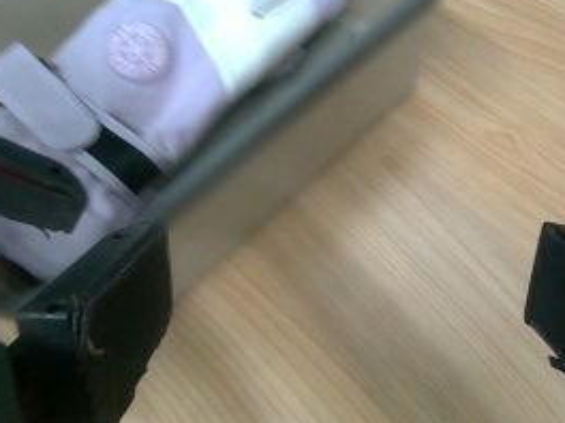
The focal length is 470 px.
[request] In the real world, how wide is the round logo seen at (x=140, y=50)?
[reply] It measures about 2.9 cm.
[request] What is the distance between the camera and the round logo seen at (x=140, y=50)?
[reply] Roughly 22.2 cm.
